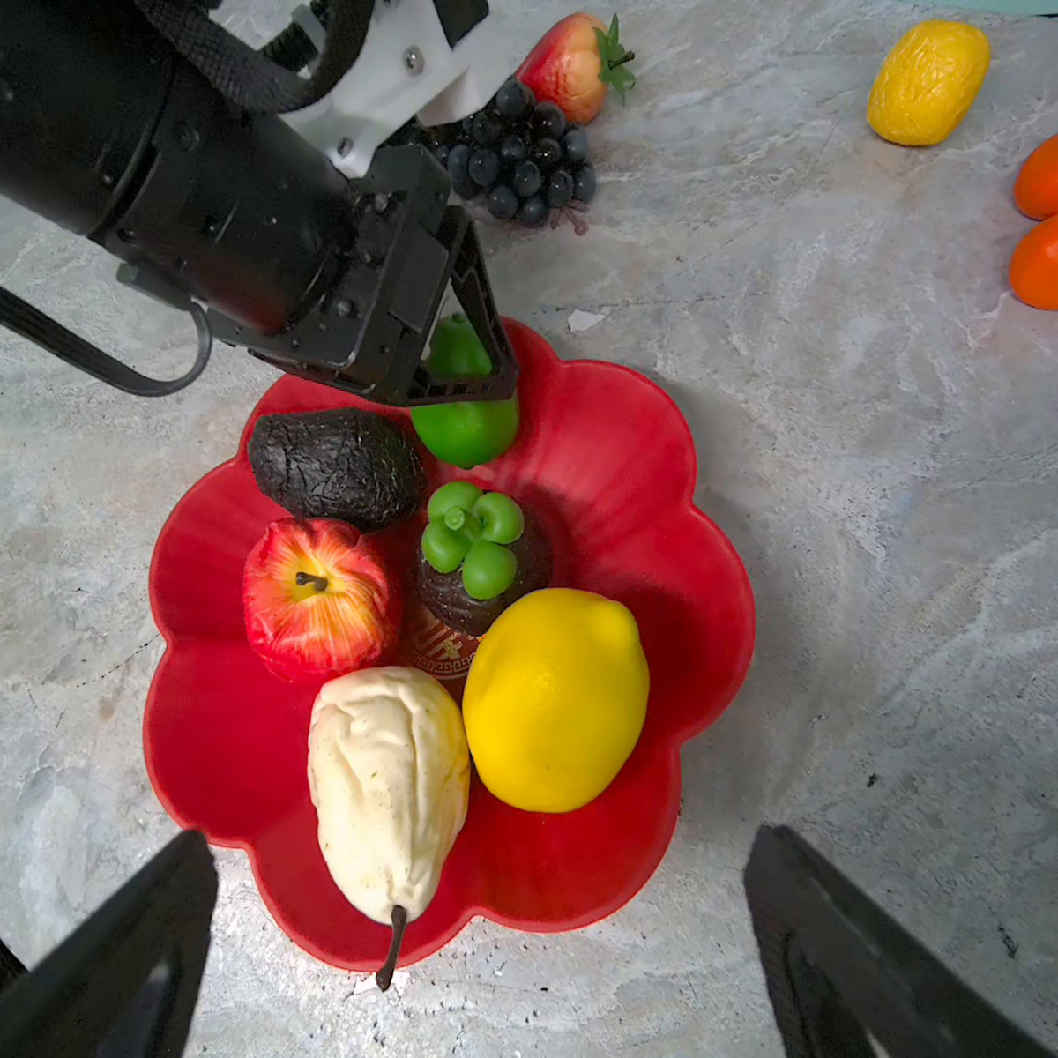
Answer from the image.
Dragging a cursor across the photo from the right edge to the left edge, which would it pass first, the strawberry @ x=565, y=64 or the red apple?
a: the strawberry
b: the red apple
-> a
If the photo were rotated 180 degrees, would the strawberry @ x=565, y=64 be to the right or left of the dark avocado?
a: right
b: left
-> b
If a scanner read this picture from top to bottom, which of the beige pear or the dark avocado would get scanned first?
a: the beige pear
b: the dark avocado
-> b
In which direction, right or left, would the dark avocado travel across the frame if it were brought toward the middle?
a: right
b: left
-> a
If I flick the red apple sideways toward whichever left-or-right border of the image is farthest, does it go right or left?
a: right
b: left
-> a
